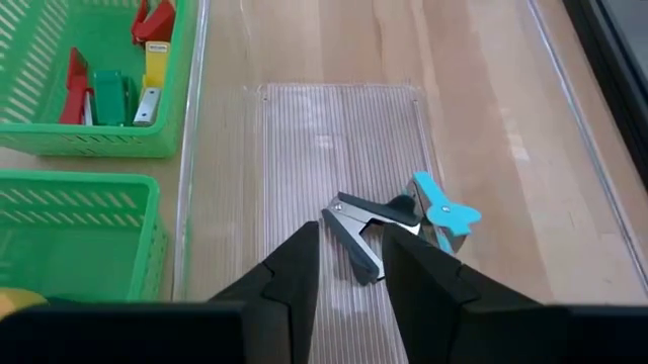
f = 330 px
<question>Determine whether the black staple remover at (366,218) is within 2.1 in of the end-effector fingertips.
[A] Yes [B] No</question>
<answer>B</answer>
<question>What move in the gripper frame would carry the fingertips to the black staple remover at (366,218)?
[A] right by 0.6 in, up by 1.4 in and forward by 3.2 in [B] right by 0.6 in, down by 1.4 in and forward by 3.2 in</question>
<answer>B</answer>
